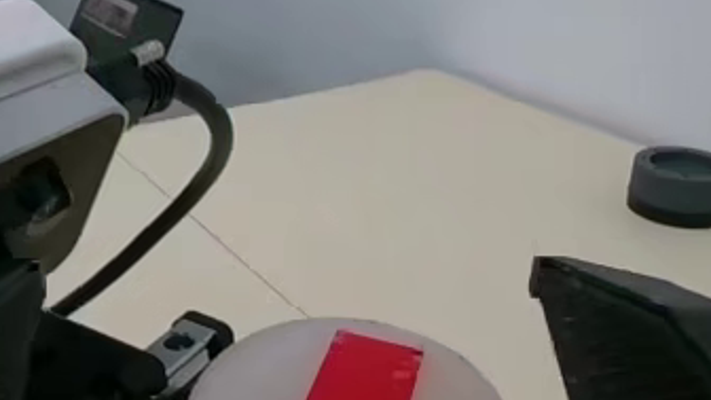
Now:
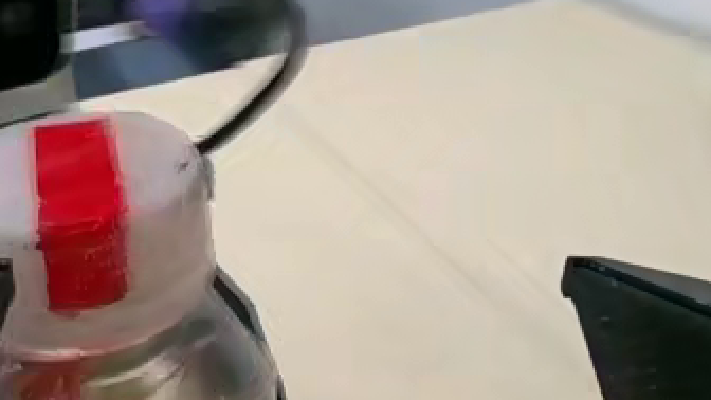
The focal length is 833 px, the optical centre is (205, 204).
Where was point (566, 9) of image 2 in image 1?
[434, 84]
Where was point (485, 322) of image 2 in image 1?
out of view
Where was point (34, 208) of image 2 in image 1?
moved
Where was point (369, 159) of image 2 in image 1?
[243, 236]
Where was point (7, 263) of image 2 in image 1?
on the gripper
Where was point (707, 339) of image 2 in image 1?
on the gripper
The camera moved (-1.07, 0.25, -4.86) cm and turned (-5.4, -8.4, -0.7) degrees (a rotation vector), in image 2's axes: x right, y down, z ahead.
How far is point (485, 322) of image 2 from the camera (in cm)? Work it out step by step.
Match in image 1: out of view, so can't triangulate
Depth ≈ 41.8 cm
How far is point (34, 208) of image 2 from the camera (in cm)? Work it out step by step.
Match in image 1: it moved, so can't triangulate
Depth ≈ 11.8 cm
